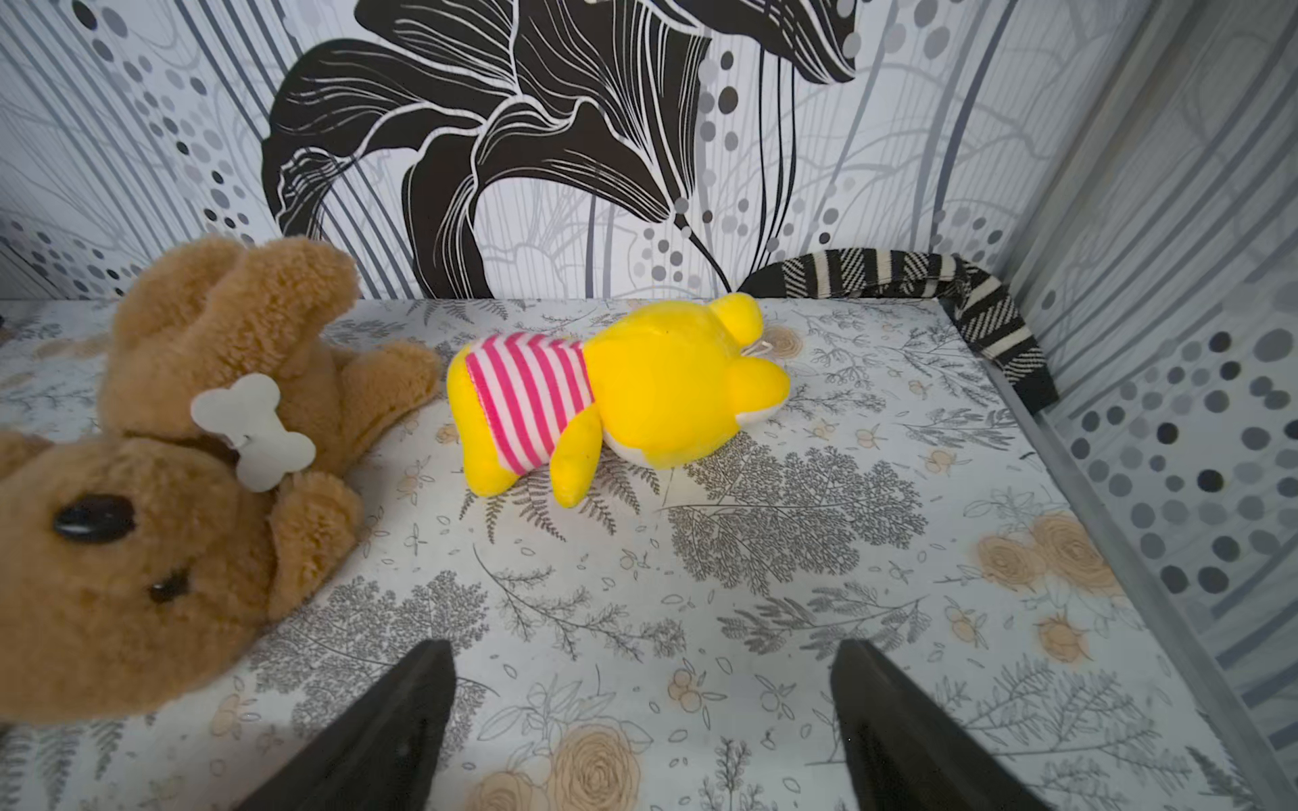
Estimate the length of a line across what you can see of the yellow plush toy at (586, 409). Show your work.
Actual size ≈ 18.7 cm
Endpoints: (460, 435), (783, 371)
Size in pixels = √((783 − 460)² + (435 − 371)²) = 329 px
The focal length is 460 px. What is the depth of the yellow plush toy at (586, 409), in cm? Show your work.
Distance = focal length × actual size / size in pixels = 460 × 18.7 / 329 = 26.1 cm
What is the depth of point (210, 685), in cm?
22.5
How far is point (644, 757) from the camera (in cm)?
20.0
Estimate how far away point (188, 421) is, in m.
0.22
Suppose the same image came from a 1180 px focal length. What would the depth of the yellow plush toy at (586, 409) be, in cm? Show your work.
Distance = focal length × actual size / size in pixels = 1180 × 18.7 / 329 = 67.1 cm
